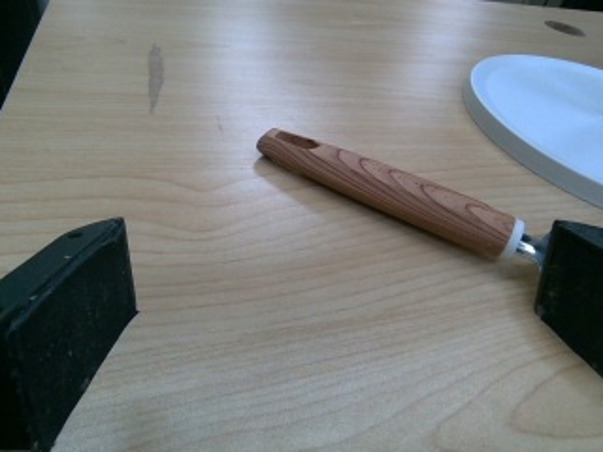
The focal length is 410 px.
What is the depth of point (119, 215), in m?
0.161
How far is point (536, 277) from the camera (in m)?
0.172
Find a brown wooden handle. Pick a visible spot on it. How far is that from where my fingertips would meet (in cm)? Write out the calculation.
Where the fingertips would meet: at (328, 233), depth ≈ 11.2 cm
Brown wooden handle: at (407, 196), depth ≈ 17.2 cm
Ahead = object depth - fingertip depth = 17.2 - 11.2 = 6.0 cm
Right of the fingertips ≈ 3.9 cm
Down from the fingertips ≈ -1.4 cm
Total distance = √(ahead² + right² + down²) = √(6.0² + 3.9² + (-1.4)²) = 7.3 cm
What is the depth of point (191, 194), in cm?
17.6
